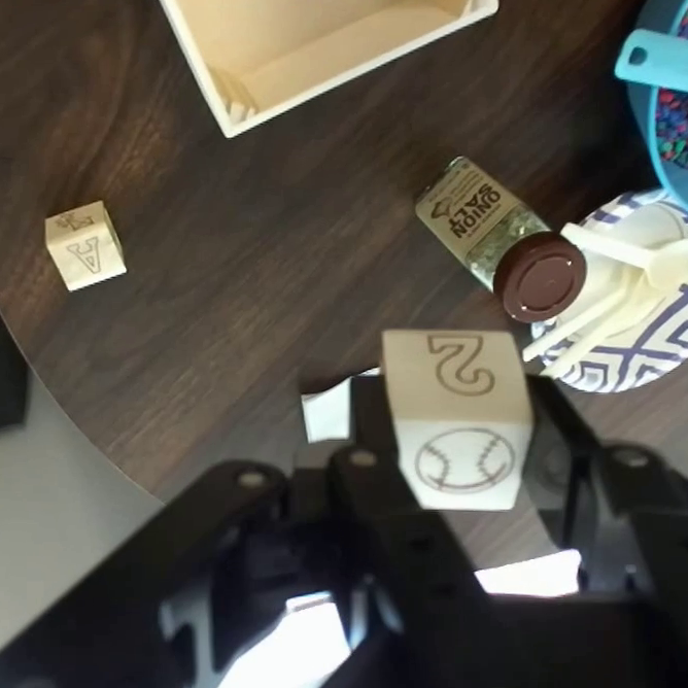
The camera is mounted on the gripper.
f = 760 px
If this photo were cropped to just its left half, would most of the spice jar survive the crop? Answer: no
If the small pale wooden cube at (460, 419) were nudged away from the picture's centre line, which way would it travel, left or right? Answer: right
